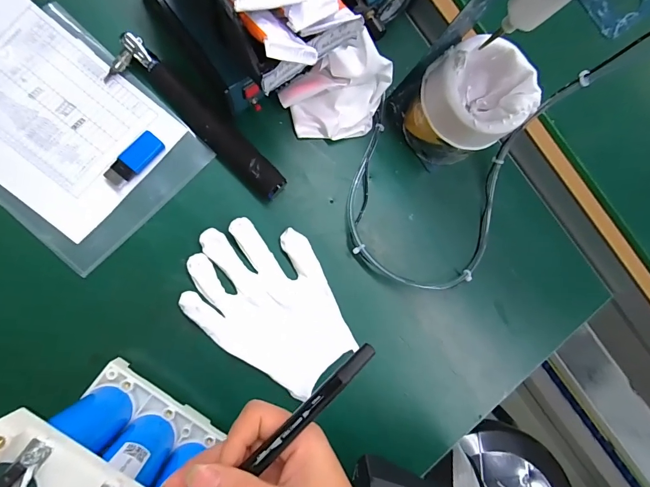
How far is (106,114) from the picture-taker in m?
0.340

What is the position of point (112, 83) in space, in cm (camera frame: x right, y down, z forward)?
(-20.1, -15.2, 34.4)

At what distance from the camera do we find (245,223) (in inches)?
13.38

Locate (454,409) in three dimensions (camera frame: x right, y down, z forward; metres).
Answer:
(0.135, 0.173, 0.378)

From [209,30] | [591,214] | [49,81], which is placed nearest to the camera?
[209,30]

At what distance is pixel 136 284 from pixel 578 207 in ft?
1.493

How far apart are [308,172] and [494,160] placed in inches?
7.85

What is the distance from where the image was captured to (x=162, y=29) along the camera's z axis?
36.3 cm

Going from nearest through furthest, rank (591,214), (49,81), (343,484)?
1. (343,484)
2. (49,81)
3. (591,214)

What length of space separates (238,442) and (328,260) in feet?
0.674

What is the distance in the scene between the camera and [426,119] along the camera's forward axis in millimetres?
343

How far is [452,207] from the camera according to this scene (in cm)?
40.1

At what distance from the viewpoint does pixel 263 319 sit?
0.347 metres

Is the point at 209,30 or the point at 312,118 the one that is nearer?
the point at 209,30

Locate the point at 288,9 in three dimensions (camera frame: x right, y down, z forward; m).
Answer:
(-0.023, -0.152, 0.235)

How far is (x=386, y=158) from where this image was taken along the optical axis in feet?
1.277

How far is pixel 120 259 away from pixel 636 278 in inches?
20.43

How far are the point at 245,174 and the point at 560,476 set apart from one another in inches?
25.58

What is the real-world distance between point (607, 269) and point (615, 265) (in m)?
0.010

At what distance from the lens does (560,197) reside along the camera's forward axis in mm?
396

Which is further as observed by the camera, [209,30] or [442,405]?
[442,405]

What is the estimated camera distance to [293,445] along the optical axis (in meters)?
0.204

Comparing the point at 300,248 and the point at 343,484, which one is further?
the point at 300,248
